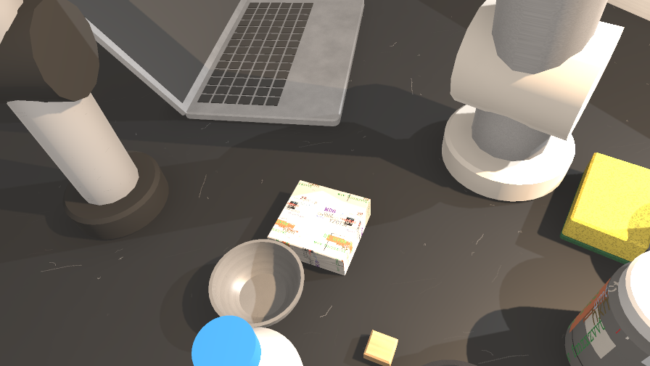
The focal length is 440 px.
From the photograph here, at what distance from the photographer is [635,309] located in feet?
0.87

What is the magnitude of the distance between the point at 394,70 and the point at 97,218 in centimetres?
42.0

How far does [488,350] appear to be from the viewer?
36.3 centimetres

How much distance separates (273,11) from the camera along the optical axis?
72.5cm

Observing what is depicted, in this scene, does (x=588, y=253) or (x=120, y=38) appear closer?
(x=588, y=253)

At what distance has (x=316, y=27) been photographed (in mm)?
685

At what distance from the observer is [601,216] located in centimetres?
39.8

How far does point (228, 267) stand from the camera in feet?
1.34

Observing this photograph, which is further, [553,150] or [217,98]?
[217,98]

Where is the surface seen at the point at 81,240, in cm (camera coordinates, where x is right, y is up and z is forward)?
(-26.1, -6.2, 47.0)

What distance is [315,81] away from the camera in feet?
1.96

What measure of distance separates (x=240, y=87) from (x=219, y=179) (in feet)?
0.51

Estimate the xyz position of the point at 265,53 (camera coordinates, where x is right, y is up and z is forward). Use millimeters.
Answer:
(-89, 192, 648)

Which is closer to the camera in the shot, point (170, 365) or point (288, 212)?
point (170, 365)

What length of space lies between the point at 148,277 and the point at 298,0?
52.6 centimetres

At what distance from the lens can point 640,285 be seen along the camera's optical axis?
274 millimetres

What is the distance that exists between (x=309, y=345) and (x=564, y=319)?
0.22m
